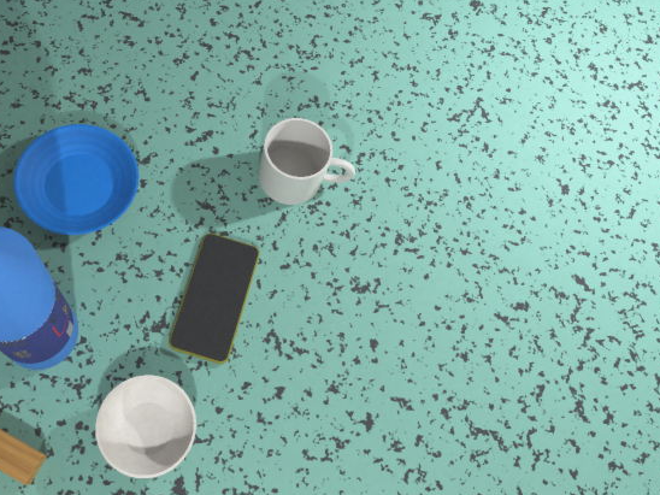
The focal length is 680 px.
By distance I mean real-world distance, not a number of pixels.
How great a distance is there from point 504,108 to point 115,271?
0.60 meters

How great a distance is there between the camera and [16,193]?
0.81 meters

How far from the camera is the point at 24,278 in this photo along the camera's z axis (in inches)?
21.86

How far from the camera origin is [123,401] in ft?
2.49

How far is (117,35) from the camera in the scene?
937 mm

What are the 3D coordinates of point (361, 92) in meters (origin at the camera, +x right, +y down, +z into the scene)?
(0.045, -0.223, 0.981)

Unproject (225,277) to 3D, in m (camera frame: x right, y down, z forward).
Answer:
(-0.130, 0.037, 0.838)

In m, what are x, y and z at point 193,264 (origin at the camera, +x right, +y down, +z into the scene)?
(-0.172, 0.021, 0.844)

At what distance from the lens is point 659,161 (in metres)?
1.03

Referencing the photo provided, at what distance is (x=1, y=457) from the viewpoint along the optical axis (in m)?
0.70

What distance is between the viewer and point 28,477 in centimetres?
69.9

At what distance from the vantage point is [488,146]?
98.9 cm

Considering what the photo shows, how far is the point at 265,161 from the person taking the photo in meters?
0.84

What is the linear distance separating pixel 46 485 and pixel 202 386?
7.97 inches
